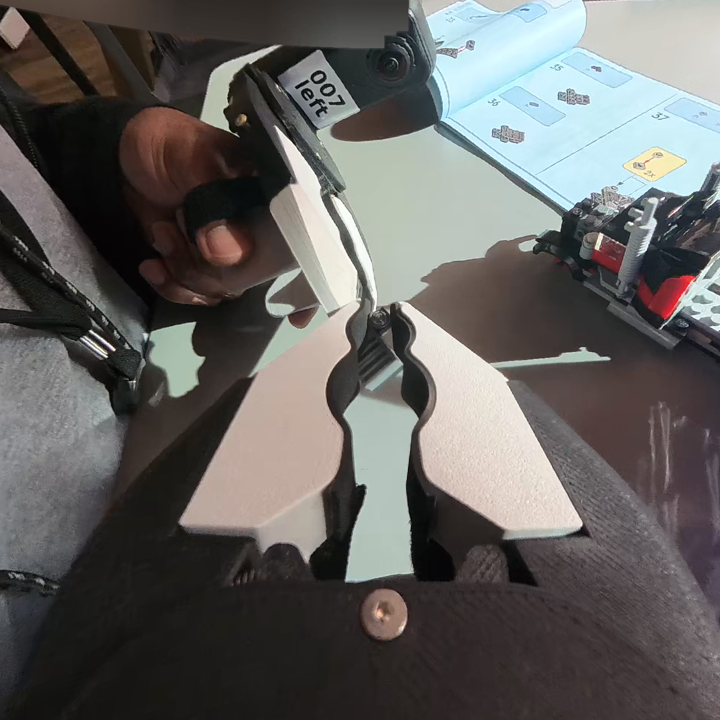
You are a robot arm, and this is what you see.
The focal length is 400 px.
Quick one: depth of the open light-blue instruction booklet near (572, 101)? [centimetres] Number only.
26.5
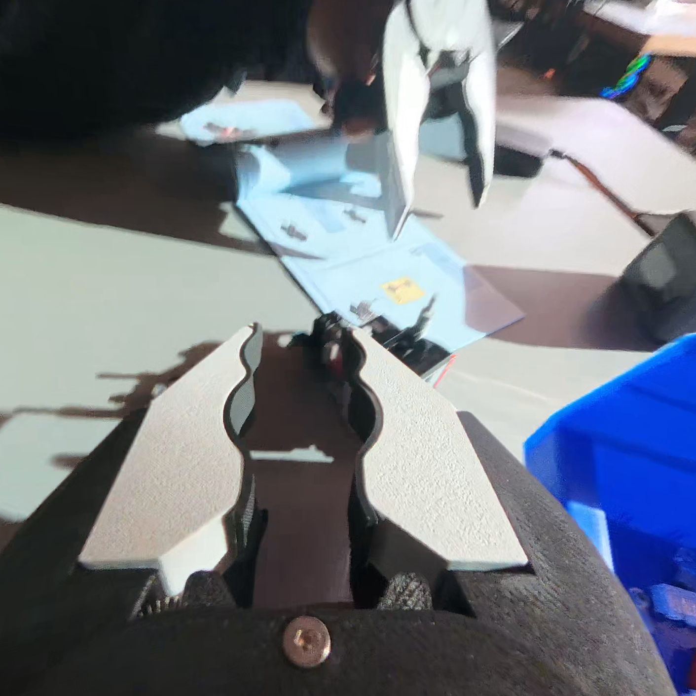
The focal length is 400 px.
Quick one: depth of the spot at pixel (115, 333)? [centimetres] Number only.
21.8
